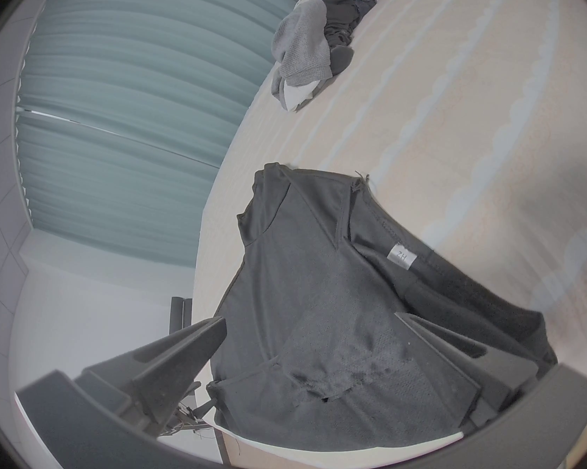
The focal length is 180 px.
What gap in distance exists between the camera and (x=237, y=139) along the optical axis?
0.972 meters

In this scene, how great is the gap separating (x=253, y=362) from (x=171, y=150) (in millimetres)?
1777

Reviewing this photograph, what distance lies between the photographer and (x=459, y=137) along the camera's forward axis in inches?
3.62

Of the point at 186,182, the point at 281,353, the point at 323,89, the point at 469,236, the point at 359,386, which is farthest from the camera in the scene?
the point at 186,182

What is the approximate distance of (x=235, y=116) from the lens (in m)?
1.303

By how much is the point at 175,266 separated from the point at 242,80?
7.446 ft

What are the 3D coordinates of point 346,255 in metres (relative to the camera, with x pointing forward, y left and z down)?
(0.154, -0.046, 0.018)

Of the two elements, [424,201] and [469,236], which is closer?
[469,236]

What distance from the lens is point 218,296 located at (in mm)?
505

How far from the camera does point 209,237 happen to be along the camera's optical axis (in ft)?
2.866

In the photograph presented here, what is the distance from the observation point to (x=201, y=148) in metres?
1.430

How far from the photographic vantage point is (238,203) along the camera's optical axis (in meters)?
0.519

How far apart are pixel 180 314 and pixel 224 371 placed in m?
2.006

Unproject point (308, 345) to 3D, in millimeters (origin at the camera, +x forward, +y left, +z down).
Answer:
(166, -14, 111)

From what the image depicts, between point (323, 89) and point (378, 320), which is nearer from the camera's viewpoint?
point (378, 320)

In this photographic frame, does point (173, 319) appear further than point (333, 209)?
Yes

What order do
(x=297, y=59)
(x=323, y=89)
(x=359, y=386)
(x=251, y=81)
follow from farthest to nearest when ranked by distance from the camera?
(x=251, y=81) > (x=323, y=89) > (x=297, y=59) > (x=359, y=386)

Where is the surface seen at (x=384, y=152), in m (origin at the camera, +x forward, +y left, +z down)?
(0.150, -0.085, -0.077)

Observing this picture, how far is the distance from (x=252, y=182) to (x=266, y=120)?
238 mm

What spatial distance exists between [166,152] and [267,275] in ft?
5.683

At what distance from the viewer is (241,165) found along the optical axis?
637mm

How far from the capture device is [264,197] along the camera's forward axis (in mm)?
315

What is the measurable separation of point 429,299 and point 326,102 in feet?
0.983
